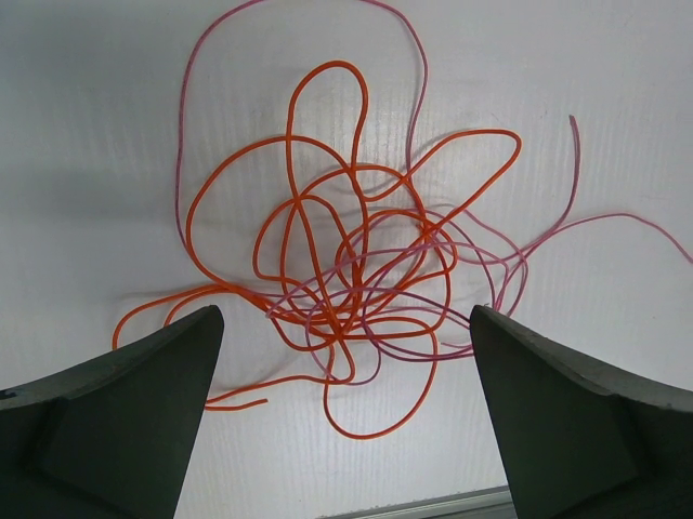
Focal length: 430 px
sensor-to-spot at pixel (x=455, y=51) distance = 17 cm
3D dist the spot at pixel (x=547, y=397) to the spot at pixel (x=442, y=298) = 12 cm
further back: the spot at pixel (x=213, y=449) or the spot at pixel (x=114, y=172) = The spot at pixel (x=213, y=449)
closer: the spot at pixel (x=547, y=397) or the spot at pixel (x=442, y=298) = The spot at pixel (x=547, y=397)
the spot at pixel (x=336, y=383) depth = 21 cm
